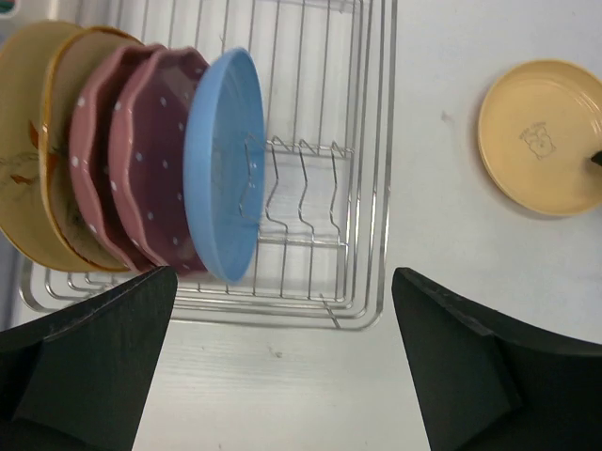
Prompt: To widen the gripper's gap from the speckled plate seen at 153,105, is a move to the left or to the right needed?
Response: right

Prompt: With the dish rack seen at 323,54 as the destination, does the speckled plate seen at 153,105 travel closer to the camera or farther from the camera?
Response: farther

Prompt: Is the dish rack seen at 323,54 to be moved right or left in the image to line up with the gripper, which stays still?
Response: left

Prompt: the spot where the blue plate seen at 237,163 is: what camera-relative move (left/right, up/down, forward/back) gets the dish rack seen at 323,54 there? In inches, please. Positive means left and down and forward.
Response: 3.4, 6.2, -4.4

